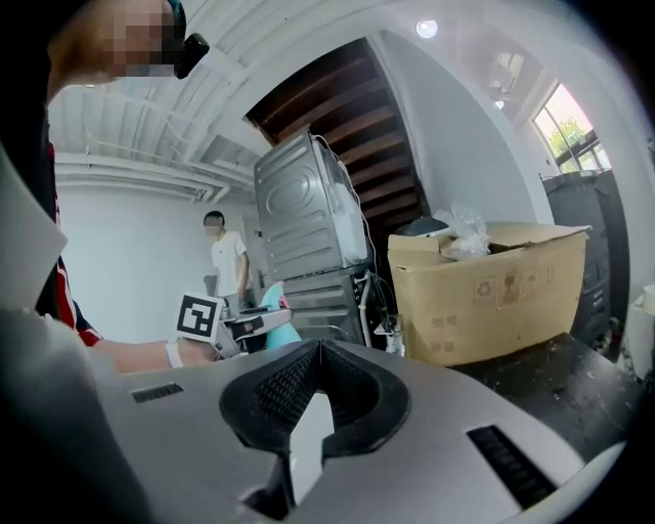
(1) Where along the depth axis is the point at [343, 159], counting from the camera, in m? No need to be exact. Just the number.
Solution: 1.47
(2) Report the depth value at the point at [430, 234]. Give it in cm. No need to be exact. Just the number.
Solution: 98
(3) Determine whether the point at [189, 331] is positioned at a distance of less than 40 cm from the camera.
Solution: yes
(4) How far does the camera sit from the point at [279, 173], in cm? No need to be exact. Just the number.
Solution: 80
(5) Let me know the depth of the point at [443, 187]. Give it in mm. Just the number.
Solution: 1090
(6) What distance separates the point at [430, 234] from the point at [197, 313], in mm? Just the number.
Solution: 1254
